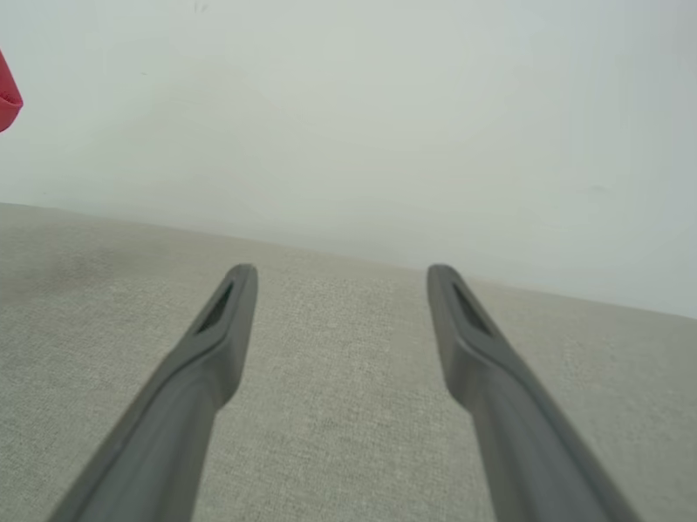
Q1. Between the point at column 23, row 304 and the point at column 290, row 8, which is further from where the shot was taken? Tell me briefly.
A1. The point at column 290, row 8 is deeper.

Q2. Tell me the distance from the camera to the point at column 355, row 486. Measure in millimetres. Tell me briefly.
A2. Close to 239 millimeters.

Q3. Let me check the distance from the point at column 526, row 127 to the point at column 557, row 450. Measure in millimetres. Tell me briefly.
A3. Roughly 544 millimeters in a straight line.

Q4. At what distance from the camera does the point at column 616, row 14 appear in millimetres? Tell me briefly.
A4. It's 460 millimeters away.

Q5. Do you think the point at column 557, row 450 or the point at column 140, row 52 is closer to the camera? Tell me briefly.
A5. Looks like the point at column 557, row 450.

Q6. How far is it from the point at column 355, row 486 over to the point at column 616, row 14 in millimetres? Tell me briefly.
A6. Roughly 540 millimeters in a straight line.

